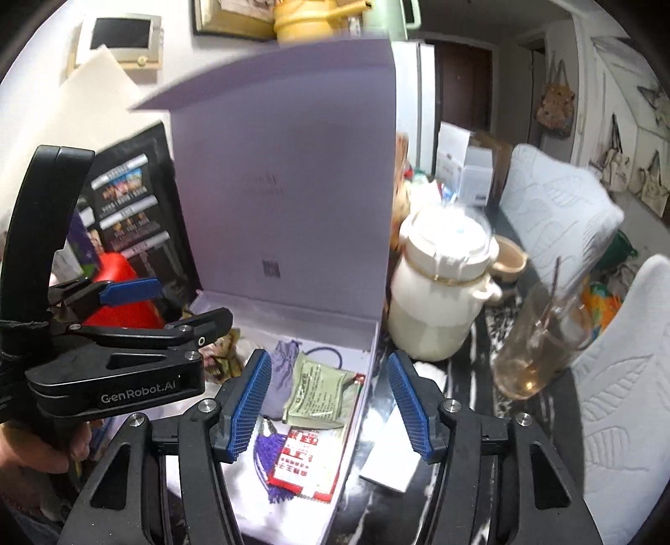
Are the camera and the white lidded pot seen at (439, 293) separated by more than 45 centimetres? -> No.
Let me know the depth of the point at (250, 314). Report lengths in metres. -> 0.30 metres.
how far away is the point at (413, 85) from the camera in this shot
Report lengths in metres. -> 0.58 metres.
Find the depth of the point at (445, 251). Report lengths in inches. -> 7 inches.
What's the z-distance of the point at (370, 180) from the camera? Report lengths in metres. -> 0.17 metres.
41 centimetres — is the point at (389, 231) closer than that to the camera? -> Yes.
